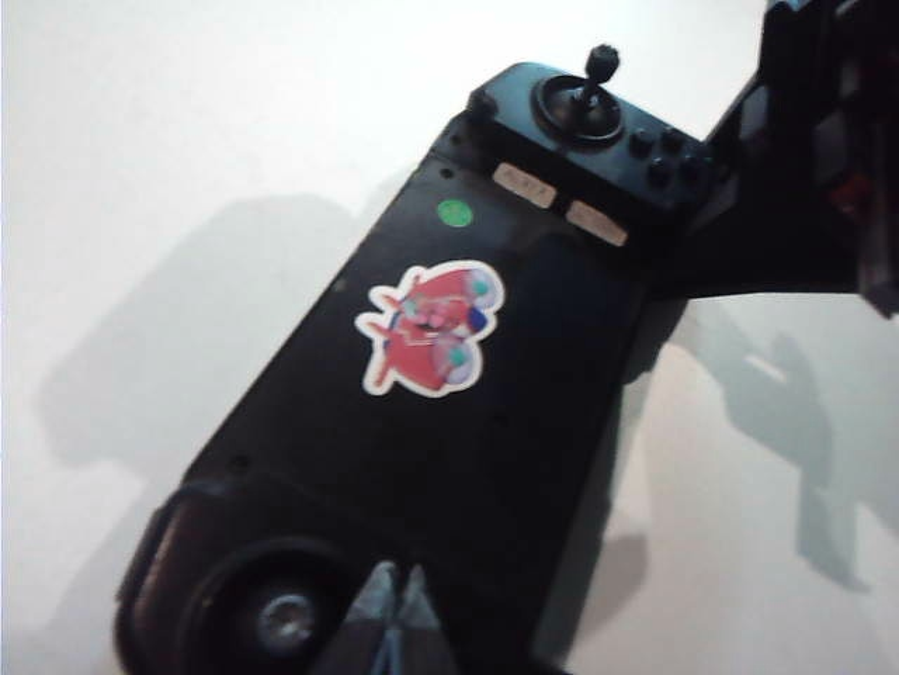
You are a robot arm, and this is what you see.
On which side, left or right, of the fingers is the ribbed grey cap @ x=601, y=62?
right

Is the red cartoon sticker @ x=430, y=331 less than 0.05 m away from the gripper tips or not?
no

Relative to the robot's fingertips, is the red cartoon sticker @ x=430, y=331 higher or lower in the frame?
higher

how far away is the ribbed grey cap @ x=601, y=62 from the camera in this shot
about 0.186 m

